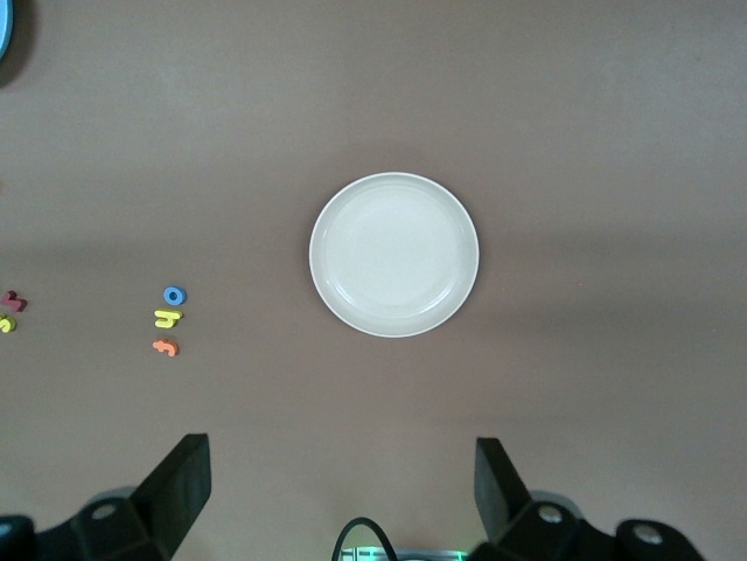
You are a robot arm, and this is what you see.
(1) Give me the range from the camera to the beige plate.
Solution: approximately 54.9 centimeters
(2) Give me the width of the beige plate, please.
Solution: approximately 20.0 centimeters
